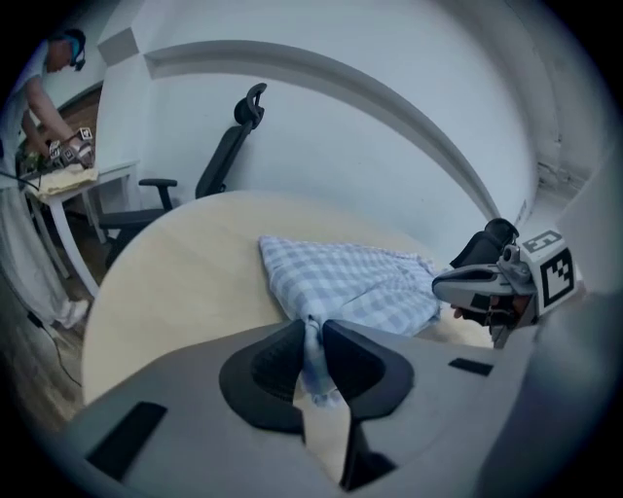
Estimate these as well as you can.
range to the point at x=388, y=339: 68 mm.
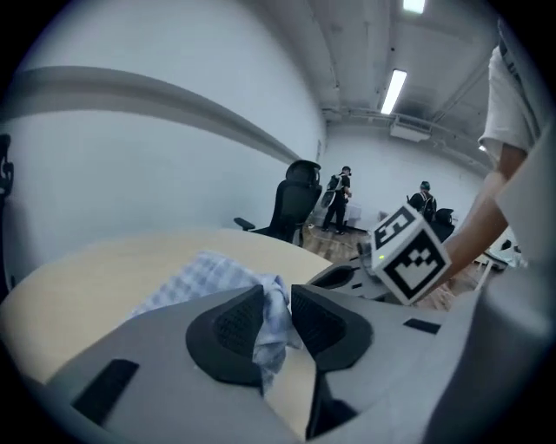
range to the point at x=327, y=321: 65 mm.
